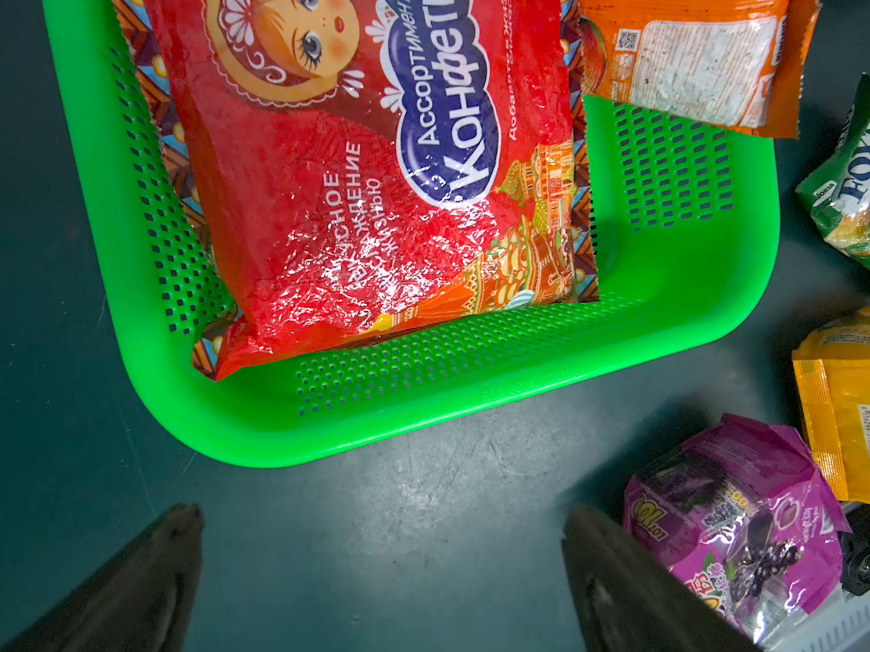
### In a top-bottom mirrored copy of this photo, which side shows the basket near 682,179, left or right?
right

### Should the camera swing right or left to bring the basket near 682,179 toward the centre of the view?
right

